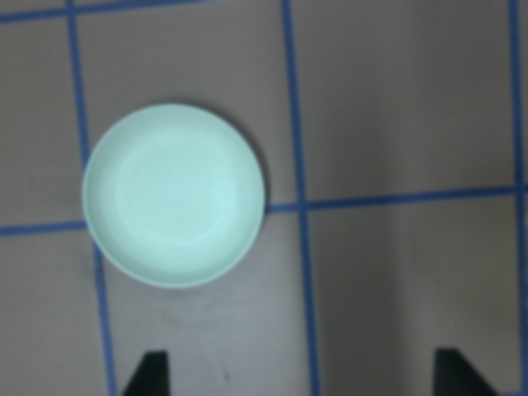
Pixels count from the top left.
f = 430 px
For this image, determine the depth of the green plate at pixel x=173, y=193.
19.6 in.
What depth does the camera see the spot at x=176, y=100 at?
19.4 in.
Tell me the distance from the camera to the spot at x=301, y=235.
19.6 in.
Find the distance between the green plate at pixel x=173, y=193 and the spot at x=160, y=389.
14.7 in.
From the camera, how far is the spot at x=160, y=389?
5.3 in.
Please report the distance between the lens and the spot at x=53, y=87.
19.7 in.
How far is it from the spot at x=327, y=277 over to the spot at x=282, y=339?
3.5 in.
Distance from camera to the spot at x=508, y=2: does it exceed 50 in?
Nope.
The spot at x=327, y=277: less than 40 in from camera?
Yep.
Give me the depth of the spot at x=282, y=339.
19.9 in.
